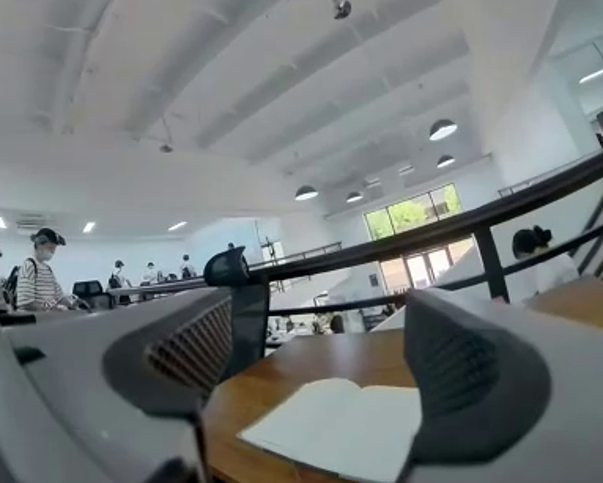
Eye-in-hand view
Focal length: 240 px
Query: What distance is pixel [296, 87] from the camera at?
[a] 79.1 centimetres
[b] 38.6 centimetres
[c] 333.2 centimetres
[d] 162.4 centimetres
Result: [c]
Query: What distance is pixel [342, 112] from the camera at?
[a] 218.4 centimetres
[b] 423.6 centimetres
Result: [b]
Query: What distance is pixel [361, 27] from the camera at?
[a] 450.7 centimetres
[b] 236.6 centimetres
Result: [b]
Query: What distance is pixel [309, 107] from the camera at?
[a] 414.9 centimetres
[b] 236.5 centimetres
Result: [a]
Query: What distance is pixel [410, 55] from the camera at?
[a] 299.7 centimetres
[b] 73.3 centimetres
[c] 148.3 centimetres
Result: [a]
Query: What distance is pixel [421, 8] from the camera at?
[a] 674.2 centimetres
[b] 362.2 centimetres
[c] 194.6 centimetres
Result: [c]
